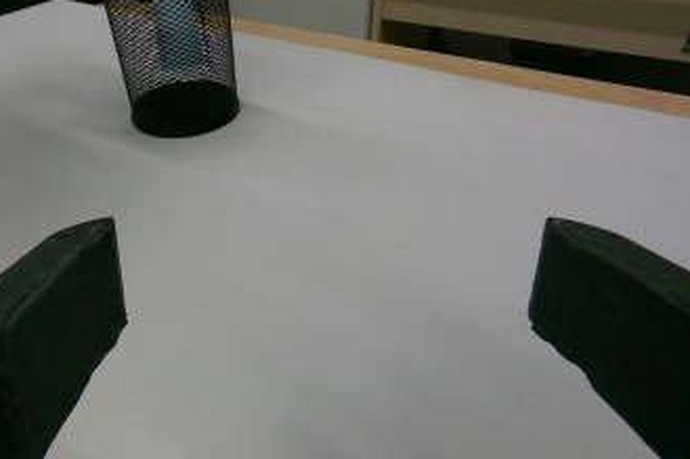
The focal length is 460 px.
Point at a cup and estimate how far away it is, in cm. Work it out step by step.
Location: (173, 45)
Endpoints: (117, 49), (232, 43)
Size in the image = √((232 − 117)² + (49 − 43)²) = 115 px
Real size ≈ 7.6 cm
Depth = focal length × real size / size in the image = 460 × 7.6 / 115 = 30.4 cm
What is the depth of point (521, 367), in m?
0.177
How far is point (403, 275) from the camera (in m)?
0.216
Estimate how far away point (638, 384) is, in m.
0.071
